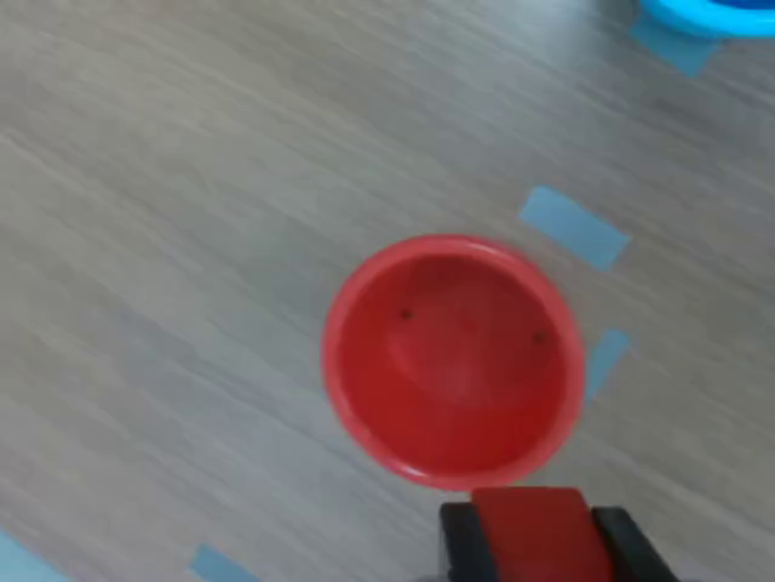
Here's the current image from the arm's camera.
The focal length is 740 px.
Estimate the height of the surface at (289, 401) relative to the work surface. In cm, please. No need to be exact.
Its height is 0 centimeters.
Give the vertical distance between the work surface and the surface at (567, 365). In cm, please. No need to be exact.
It's 7 centimeters up.
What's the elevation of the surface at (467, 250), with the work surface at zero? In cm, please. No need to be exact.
It's 7 centimeters up.
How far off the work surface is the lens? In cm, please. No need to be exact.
The camera is at 32 centimeters.
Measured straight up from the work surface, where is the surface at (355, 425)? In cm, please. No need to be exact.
Its height is 7 centimeters.
